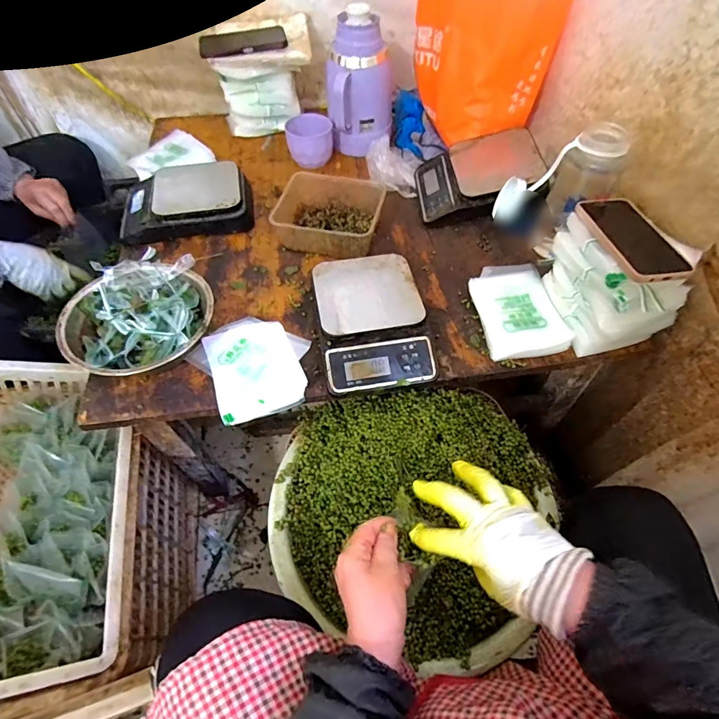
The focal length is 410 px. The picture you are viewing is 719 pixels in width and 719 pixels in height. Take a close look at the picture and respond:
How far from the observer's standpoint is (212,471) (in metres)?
0.79

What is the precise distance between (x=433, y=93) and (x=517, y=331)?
20.26 inches

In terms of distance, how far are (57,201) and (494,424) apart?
3.087 ft

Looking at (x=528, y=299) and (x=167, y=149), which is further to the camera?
(x=167, y=149)

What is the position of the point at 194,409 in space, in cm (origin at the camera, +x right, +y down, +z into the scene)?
(-21.5, 6.6, 54.0)

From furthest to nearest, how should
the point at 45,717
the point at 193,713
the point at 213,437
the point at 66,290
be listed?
the point at 213,437, the point at 66,290, the point at 45,717, the point at 193,713

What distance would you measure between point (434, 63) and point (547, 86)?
21.3cm

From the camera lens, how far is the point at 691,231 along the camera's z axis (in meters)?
0.53

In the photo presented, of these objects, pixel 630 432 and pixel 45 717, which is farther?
pixel 630 432

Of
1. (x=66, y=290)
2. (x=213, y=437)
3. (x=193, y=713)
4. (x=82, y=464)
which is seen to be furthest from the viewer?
(x=213, y=437)

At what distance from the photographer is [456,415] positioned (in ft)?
1.93

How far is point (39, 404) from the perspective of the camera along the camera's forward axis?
70.1cm

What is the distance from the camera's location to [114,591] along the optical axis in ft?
1.74

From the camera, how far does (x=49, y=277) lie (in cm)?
78.2

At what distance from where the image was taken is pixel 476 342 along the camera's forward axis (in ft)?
1.96

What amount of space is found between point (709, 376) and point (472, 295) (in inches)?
12.80

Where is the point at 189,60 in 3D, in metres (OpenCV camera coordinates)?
(-0.358, -0.629, 0.907)

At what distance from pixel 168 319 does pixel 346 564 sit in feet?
1.26

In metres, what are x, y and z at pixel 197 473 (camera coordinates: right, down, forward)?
(-0.298, 0.213, 0.762)

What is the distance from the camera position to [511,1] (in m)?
0.66

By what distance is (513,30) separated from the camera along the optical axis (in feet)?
2.24

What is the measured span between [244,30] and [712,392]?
1017 mm

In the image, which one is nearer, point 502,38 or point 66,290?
point 502,38
